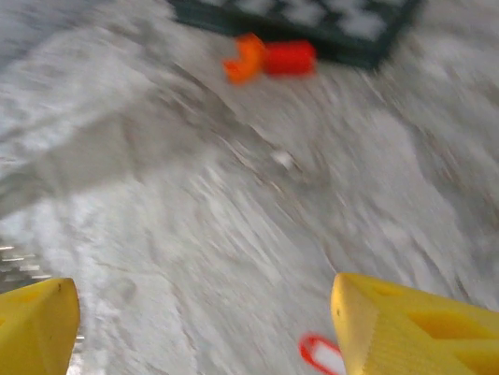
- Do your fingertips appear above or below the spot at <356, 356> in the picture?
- above
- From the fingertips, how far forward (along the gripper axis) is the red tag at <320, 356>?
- approx. 119 mm
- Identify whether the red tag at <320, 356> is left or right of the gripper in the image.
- right
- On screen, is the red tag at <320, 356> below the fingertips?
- yes
